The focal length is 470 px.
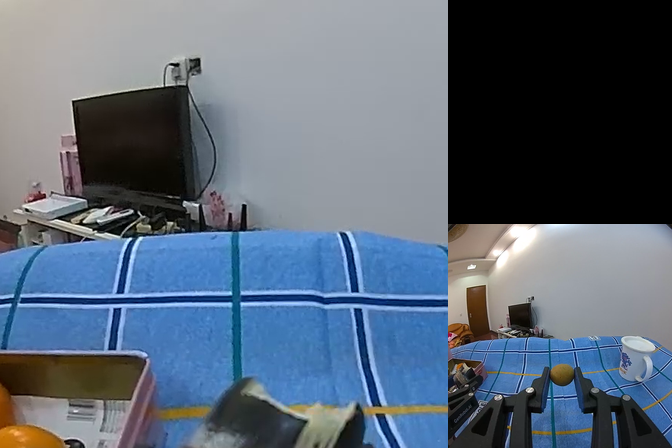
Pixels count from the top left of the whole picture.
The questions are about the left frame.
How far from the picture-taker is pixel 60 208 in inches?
83.78

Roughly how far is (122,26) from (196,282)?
202.4 centimetres

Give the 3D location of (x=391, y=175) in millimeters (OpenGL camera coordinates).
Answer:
(489, 160, -1329)

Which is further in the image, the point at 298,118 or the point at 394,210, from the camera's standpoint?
the point at 298,118

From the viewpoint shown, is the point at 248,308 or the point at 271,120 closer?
the point at 248,308

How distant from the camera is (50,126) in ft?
8.731

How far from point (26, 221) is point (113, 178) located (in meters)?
0.634

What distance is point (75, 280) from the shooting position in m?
0.317

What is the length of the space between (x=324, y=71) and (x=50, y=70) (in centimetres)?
179.7

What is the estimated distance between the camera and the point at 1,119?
3.160 metres

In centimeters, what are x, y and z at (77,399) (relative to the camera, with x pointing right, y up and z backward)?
(-8.4, -9.5, -23.9)

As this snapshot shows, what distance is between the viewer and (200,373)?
26.3 centimetres

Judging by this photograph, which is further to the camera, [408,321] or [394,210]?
[394,210]

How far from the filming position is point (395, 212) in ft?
4.402

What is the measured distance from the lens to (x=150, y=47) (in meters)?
1.922

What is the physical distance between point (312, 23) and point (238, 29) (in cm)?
30.2

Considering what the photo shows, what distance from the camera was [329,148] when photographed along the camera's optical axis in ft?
4.781
